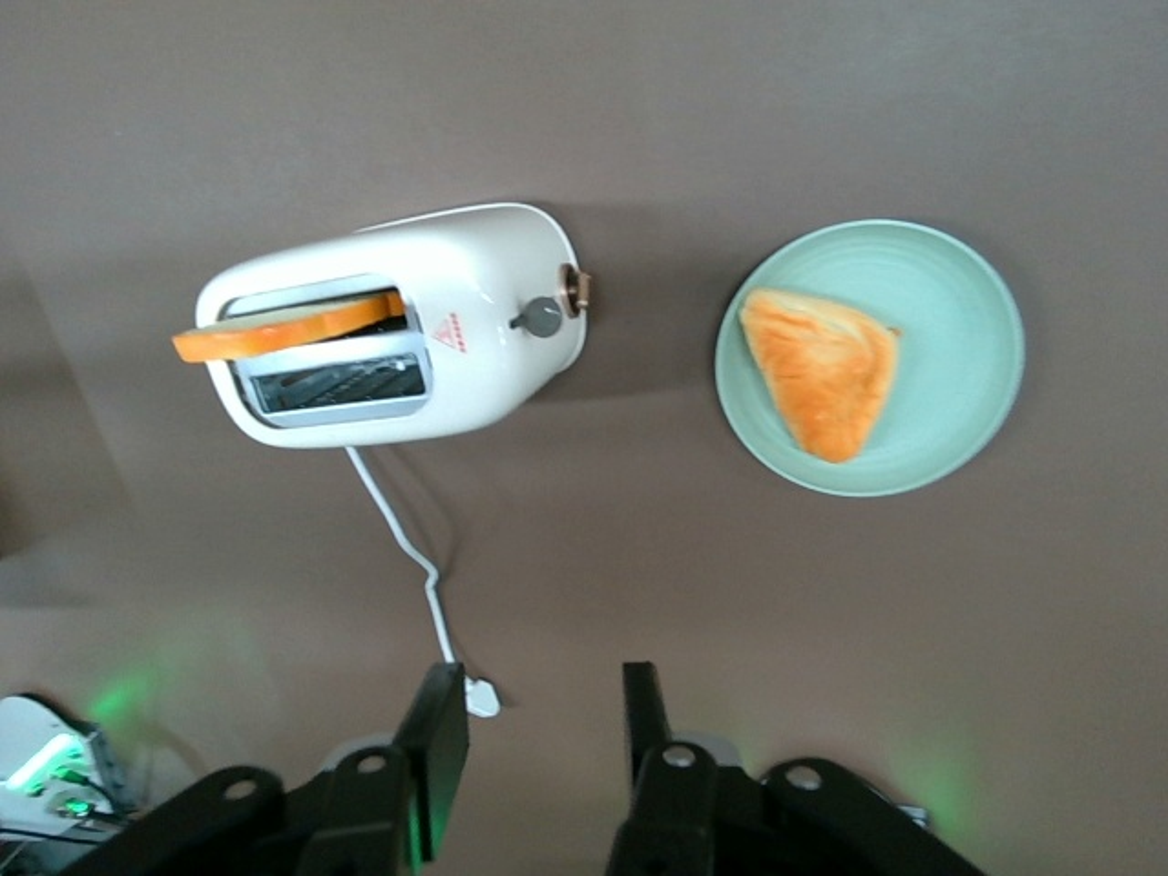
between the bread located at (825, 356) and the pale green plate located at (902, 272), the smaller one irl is the bread.
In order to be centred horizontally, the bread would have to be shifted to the left.
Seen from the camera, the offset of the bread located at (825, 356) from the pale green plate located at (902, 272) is 5.3 centimeters to the left, 5.7 centimeters down and 0.4 centimeters back.
